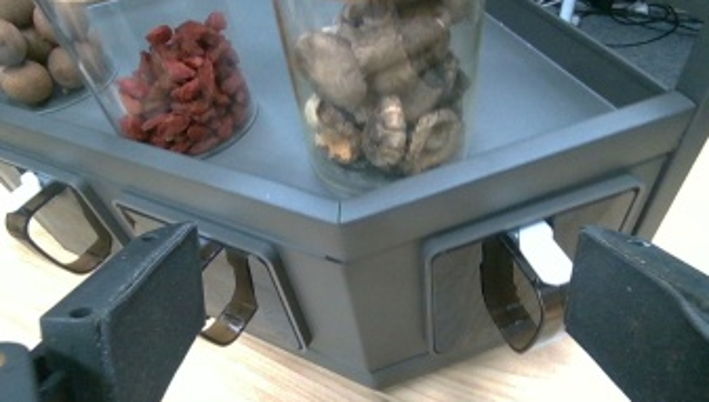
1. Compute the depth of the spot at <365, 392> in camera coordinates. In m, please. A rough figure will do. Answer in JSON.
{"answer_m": 0.24}
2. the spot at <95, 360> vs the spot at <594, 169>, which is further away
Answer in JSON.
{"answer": "spot at <594, 169>"}
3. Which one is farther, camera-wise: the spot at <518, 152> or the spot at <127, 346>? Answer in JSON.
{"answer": "spot at <518, 152>"}
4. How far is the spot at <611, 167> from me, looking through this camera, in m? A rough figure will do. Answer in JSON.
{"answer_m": 0.16}
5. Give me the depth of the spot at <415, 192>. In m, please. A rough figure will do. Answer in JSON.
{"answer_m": 0.14}
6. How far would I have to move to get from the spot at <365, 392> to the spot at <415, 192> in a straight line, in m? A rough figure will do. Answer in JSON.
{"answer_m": 0.14}
